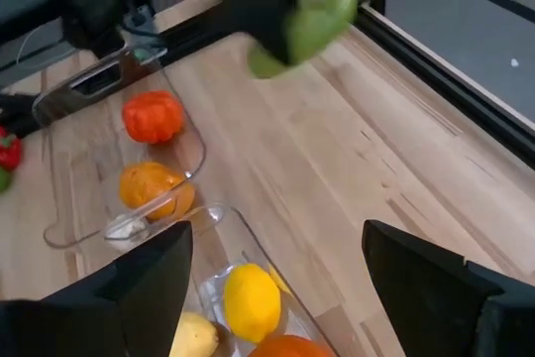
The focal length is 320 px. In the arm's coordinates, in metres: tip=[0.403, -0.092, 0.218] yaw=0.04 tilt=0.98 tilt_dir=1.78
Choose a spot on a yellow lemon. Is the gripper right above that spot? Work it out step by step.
Yellow lemon: at (252, 292)
Spot straight below the gripper: (324, 338)
Gap right in the image ~ -0.056 m
Gap up in the image ~ 0.032 m
Image right, in the arm's axes = (cos(yaw), sin(yaw)) = (cos(0.04), sin(0.04)) = (0.999, 0.040)
Image up, in the arm's axes = (-sin(yaw), cos(yaw)) = (-0.040, 0.999)
Move = gap right * image right + gap up * image up = -0.056 * (0.999, 0.040) + 0.032 * (-0.040, 0.999) = (-0.057, 0.030) m
New position = tip + move = (0.403, -0.092) + (-0.057, 0.030) = (0.346, -0.062) m
Length of the move = sqrt((-0.057)**2 + 0.030**2) = 0.064 m
Lined up (within 0.02 m)? 0.064 >= 0.02, so no
